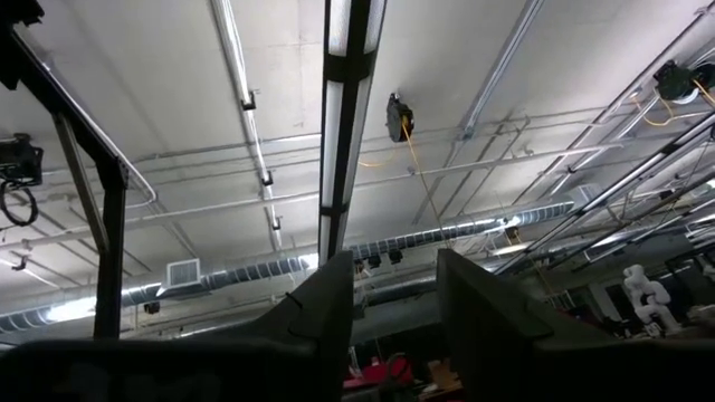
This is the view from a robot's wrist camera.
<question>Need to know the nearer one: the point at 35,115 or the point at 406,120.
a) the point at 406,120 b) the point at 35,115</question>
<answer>b</answer>
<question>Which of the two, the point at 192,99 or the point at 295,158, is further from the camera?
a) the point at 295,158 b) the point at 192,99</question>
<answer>a</answer>
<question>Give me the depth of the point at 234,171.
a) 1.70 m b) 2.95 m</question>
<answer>b</answer>
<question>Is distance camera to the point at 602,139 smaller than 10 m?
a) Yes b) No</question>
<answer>a</answer>
